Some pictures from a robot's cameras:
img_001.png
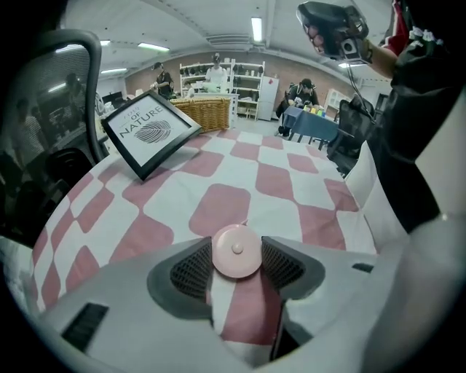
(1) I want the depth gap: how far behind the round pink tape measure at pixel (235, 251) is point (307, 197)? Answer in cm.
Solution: ~5.4 cm.
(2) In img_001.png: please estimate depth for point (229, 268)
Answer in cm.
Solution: ~9.8 cm.
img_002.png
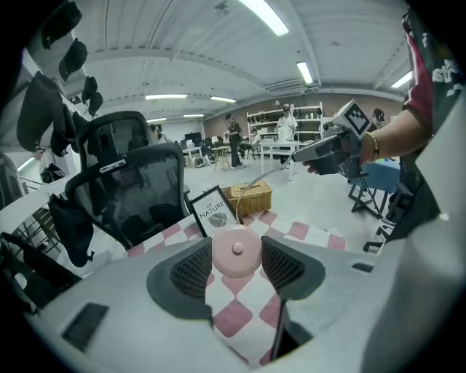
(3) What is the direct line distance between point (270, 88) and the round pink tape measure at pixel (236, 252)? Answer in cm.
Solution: ~491.1 cm.
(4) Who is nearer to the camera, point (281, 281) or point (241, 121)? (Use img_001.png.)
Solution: Point (281, 281).
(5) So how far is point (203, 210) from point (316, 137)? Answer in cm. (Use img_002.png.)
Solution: ~431.6 cm.
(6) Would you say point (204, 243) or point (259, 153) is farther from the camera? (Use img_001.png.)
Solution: Point (259, 153).
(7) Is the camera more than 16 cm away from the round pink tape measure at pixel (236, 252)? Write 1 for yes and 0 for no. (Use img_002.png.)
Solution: 0
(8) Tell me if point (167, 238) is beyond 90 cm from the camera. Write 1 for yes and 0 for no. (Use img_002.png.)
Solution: 0
